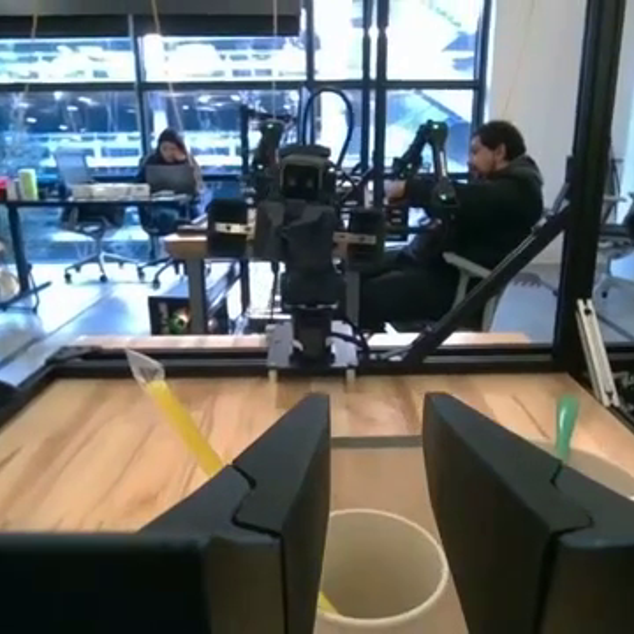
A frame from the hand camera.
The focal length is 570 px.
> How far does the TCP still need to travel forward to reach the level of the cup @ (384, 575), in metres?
roughly 0.16 m
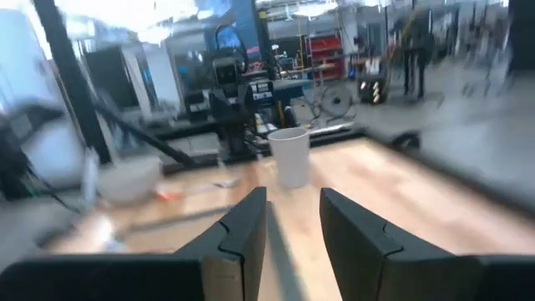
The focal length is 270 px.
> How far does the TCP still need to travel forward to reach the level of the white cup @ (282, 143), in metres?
roughly 0.39 m
